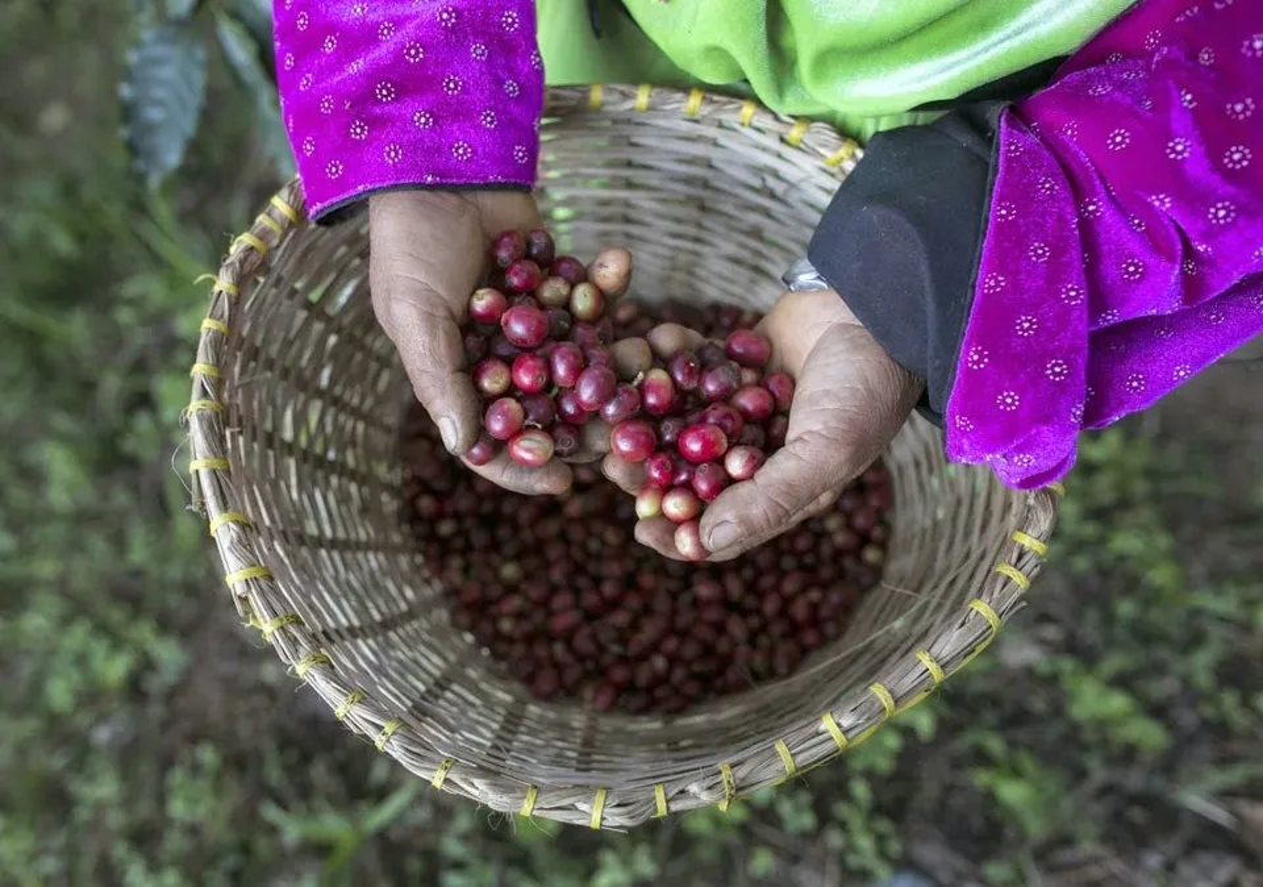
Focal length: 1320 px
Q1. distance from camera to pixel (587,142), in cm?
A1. About 60.8 cm.

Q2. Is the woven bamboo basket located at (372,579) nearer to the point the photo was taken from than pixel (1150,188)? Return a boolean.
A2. False

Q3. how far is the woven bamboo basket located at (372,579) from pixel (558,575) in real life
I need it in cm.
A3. About 9.7 cm.

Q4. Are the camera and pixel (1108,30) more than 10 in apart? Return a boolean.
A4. True

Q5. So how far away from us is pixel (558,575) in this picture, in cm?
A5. About 65.7 cm.

